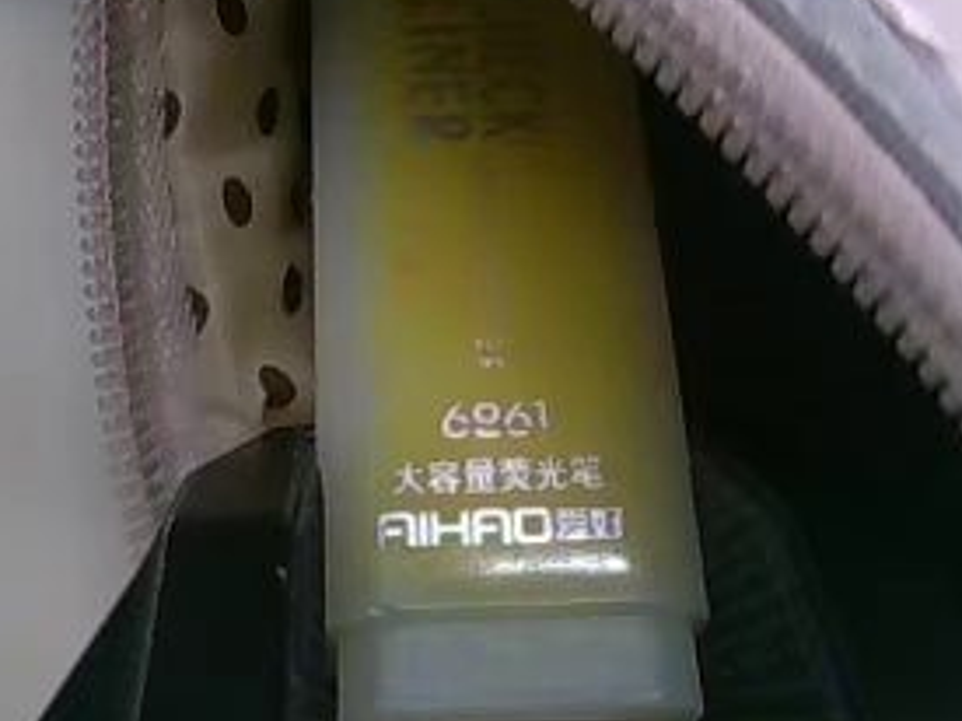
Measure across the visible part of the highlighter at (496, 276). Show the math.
True size ≈ 2.2 cm
Opposite edges: (315, 287), (658, 268)
Size in pixels = √((658 - 315)² + (287 - 268)²) = 344 px
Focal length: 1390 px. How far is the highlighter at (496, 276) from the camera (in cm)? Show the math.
Distance = focal length · true size / size in pixels = 1390 · 2.2 / 344 = 8.9 cm
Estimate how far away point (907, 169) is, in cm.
6.7
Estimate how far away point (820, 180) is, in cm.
6.6
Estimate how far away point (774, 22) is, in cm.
6.8
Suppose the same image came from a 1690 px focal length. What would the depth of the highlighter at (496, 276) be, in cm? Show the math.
Distance = focal length · true size / size in pixels = 1690 · 2.2 / 344 = 10.8 cm
